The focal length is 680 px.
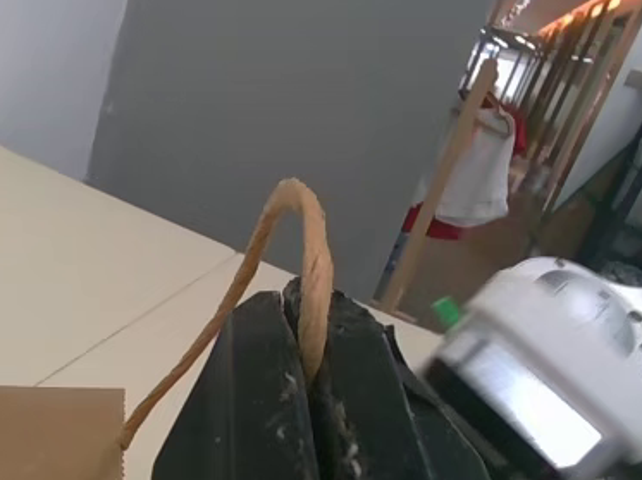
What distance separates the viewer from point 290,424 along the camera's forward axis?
62mm

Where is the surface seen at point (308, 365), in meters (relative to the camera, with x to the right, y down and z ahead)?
(-0.001, 0.013, 0.072)

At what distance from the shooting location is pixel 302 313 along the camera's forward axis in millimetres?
76

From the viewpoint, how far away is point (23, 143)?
85.5cm

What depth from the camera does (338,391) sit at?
0.067m

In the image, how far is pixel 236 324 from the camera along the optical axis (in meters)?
0.075

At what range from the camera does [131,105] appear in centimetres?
97.0

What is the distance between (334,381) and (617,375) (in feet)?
0.380

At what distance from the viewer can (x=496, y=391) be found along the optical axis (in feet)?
0.528

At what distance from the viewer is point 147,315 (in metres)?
0.528

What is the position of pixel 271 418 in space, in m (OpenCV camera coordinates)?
(-0.005, 0.017, 0.063)

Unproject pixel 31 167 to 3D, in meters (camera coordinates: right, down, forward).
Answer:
(-0.332, -0.084, 0.752)

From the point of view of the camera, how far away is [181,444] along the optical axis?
6.4 centimetres

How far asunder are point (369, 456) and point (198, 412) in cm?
1.7
